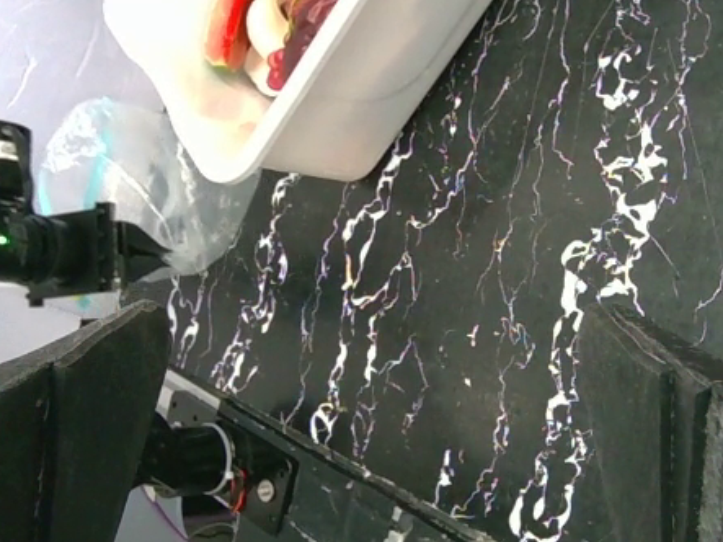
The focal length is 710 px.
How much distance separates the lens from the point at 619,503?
0.410ft

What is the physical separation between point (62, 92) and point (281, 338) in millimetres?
406

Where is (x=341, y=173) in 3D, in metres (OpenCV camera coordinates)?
(-0.015, -0.080, 0.580)

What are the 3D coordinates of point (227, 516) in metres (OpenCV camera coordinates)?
(-0.124, 0.230, 0.688)

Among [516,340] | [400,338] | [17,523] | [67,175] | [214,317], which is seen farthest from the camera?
[67,175]

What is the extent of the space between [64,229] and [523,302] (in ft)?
1.21

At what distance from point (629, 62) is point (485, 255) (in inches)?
6.63

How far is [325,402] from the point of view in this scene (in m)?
0.62

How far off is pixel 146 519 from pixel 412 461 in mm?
375

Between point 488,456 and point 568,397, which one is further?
point 488,456

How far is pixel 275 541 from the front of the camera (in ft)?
2.10

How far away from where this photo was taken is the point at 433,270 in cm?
55.3

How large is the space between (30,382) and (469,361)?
0.44m

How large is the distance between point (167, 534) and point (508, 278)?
472 mm

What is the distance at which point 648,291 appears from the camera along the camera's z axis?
1.430 feet

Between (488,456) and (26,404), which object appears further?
(488,456)

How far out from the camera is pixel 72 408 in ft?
0.35

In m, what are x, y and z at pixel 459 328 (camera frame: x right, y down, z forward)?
(0.074, 0.043, 0.532)

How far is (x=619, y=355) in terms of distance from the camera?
122mm

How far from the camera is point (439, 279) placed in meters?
0.55

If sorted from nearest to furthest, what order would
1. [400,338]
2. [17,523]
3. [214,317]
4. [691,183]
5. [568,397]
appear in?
1. [17,523]
2. [691,183]
3. [568,397]
4. [400,338]
5. [214,317]

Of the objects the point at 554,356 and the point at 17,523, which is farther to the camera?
the point at 554,356

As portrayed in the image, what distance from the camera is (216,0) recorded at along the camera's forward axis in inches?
26.69
